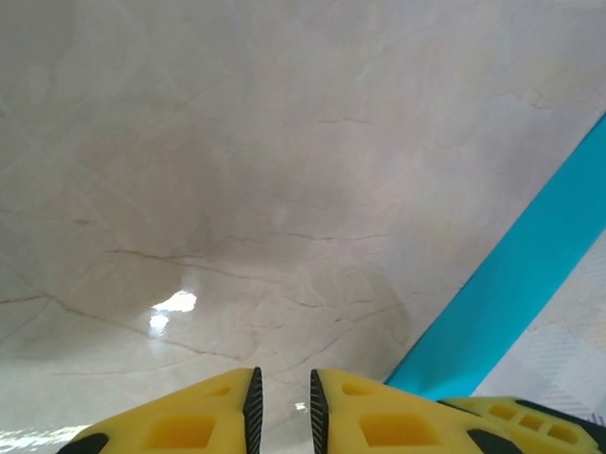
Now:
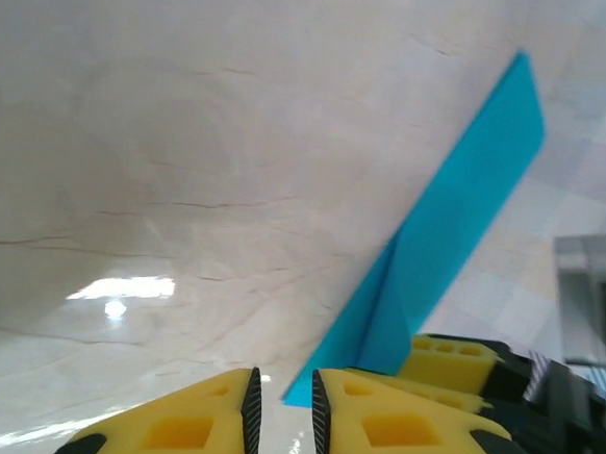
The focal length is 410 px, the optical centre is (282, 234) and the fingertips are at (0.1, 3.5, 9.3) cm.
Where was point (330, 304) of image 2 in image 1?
[403, 340]
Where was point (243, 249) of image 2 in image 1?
[335, 280]
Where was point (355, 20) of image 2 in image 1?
[460, 78]
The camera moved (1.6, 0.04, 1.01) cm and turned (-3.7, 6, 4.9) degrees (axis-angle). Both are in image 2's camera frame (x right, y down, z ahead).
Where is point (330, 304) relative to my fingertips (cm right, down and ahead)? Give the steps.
Same point in image 1: (403, 340)
Lens distortion: small
Corrected for the turn = (403, 340) rotated by (3.7, -6, -4.9) degrees = (363, 301)
Parallax in x = 363 - 330 = 33 px
Pixels from centre = 363 - 282 = 81 px
Depth = (focal length * move right - pixels from centre * move ahead) / parallax = (410 * 1.6 - 81 * 1.01) / 33 = (656 - 81.81) / 33 = 574.19 / 33 = 17.4 cm
Right of the camera = (x - centre x) * depth / focal length = (330 - 282) * 17.4 / 410 = 2.0 cm
Down from the camera = (y - centre y) * depth / focal length = (304 - 234) * 17.4 / 410 = 3.0 cm
From the fingertips = (right, down, depth) - fingertips = (2.0, 3.0, 17.4) - (0.1, 3.5, 9.3) = (1.9, -0.5, 8.1) cm
Between the fingers? no
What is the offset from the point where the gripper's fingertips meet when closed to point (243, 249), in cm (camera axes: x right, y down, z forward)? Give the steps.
Same point in image 1: (335, 280)
Lens distortion: small
Corrected for the turn = (335, 280) rotated by (3.7, -6, -4.9) degrees = (294, 250)
Parallax in x = 294 - 243 = 51 px
Pixels from centre = 294 - 282 = 12 px
Depth = (focal length * move right - pixels from centre * move ahead) / parallax = (410 * 1.6 - 12 * 1.01) / 51 = (656 - 12.12) / 51 = 643.88 / 51 = 12.6 cm
Right of the camera = (x - centre x) * depth / focal length = (243 - 282) * 12.6 / 410 = -1.2 cm
Down from the camera = (y - centre y) * depth / focal length = (249 - 234) * 12.6 / 410 = 0.5 cm
From the fingertips = (right, down, depth) - fingertips = (-1.2, 0.5, 12.6) - (0.1, 3.5, 9.3) = (-1.3, -3.0, 3.3) cm
Between the fingers? no
